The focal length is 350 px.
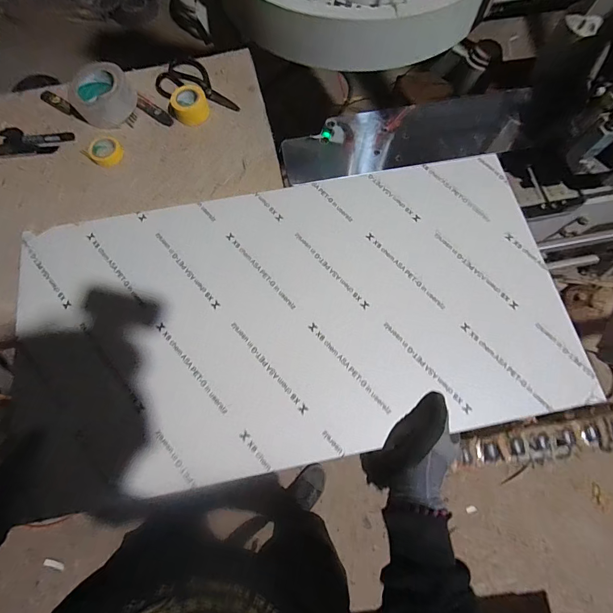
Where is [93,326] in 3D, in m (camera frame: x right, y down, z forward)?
(-0.327, 0.030, 0.526)

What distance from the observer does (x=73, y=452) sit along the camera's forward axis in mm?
476

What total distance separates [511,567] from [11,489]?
5.365 feet

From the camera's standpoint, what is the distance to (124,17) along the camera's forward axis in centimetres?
203.4

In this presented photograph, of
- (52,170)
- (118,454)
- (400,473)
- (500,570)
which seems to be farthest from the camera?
(500,570)

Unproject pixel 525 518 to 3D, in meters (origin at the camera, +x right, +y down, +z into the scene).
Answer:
(0.850, 0.821, 1.357)

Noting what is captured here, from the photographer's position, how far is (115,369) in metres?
0.51

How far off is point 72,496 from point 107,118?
2.175 ft

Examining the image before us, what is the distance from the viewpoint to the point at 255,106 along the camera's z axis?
0.68 metres

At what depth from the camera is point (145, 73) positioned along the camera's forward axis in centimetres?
69.4

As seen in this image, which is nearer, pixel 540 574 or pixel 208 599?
pixel 208 599

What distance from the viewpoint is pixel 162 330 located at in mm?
529

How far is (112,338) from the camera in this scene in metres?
0.52

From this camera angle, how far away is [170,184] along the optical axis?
24.87 inches

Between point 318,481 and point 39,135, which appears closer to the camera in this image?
point 39,135

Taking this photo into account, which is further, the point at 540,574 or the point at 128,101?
the point at 540,574

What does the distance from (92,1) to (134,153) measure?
2178 millimetres

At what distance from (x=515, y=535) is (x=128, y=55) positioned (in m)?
3.13

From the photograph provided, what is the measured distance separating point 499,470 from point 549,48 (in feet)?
4.45

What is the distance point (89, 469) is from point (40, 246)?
370 mm

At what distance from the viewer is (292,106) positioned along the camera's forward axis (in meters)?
1.70

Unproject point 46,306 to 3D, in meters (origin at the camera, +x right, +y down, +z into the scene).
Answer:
(-0.406, -0.001, 0.532)

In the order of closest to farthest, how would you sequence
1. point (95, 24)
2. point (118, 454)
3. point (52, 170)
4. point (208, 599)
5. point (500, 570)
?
1. point (208, 599)
2. point (118, 454)
3. point (52, 170)
4. point (500, 570)
5. point (95, 24)
